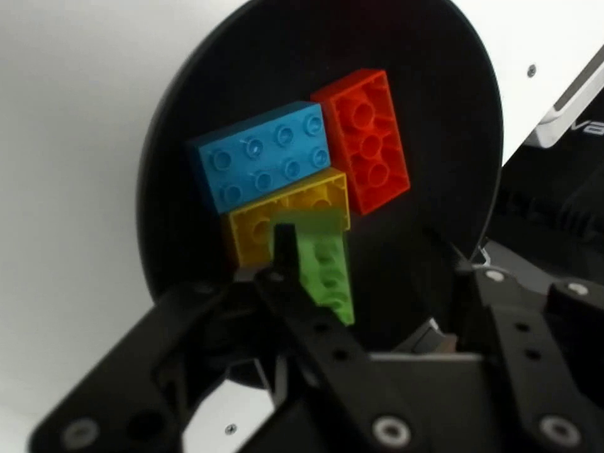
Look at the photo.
**the blue block at pixel (263, 157) further than 100 mm from cam**
Yes.

**the red block at pixel (370, 142) further than 300 mm from cam**
No.

**the green block at pixel (332, 270) further than 80 mm from cam**
Yes.

